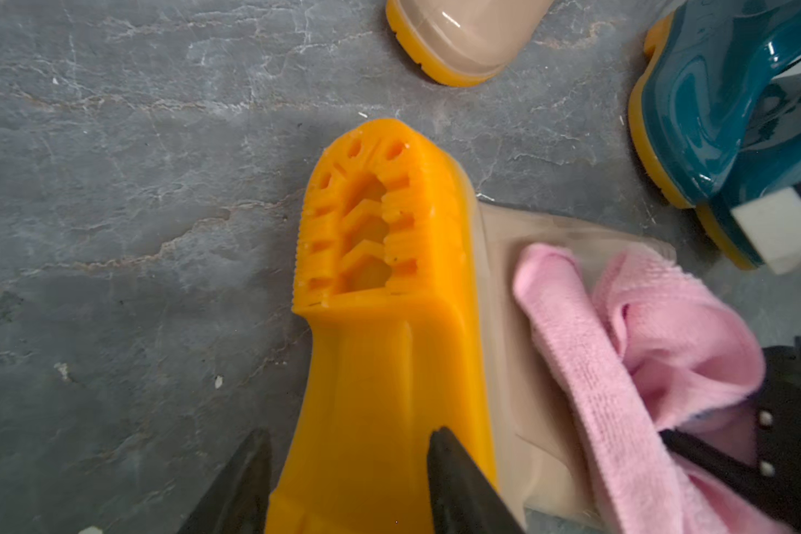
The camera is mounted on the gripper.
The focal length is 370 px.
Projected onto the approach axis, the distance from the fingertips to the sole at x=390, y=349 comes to 23 mm.
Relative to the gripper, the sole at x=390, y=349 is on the right.
